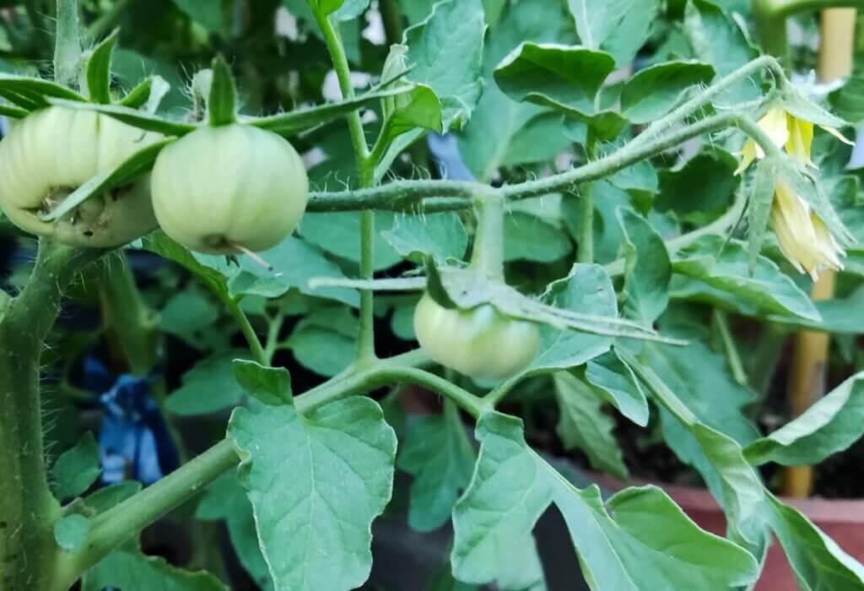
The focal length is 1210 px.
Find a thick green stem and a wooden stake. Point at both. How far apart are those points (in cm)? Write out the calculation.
Thick green stem: pixel (530, 189), depth ≈ 28.0 cm
Wooden stake: pixel (824, 288), depth ≈ 50.8 cm
Difference across the image ≈ 14.4 cm
Depth difference = 50.8 - 28.0 = 22.8 cm
Straight-line distance = sqrt(difference across the image^2 + depth difference^2) = sqrt(14.4^2 + 22.8^2) = 27.0 cm
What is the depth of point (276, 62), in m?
0.585
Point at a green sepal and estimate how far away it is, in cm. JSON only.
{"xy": [132, 117], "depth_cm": 23.5}
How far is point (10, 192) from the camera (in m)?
0.250
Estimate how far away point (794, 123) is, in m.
0.316
